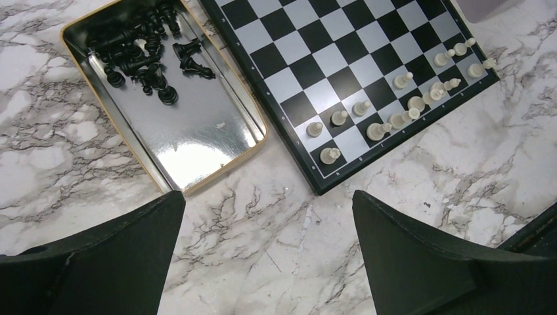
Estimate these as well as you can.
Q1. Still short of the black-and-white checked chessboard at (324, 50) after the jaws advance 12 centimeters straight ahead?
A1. yes

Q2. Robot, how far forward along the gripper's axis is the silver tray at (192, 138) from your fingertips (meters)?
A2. 0.136 meters more.

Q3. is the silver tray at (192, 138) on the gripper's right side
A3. no

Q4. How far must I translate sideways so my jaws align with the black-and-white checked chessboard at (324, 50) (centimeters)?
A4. Around 5.9 centimeters right.

